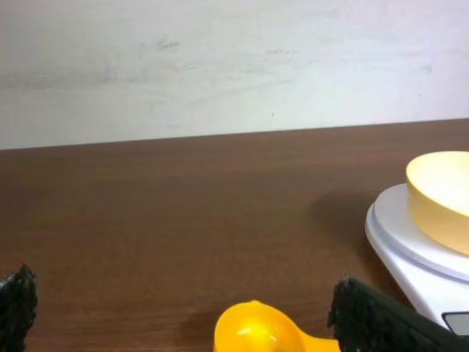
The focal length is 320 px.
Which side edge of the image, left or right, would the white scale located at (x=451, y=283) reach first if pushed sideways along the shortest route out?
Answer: right
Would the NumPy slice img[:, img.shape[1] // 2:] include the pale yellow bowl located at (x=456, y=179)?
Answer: yes
